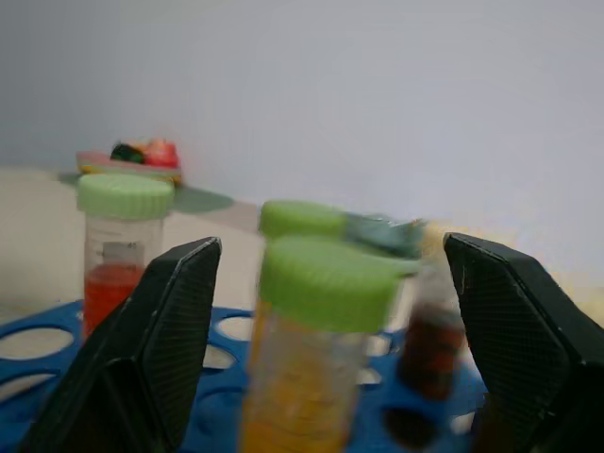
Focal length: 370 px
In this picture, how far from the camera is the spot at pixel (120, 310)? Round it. 0.06 m
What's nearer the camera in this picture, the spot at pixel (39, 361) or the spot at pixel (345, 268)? The spot at pixel (345, 268)
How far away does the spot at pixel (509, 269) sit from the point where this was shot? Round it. 0.07 m
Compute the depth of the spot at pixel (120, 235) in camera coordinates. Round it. 0.14 m
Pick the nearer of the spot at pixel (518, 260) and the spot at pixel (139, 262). The spot at pixel (518, 260)
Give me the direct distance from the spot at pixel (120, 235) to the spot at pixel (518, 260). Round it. 0.13 m
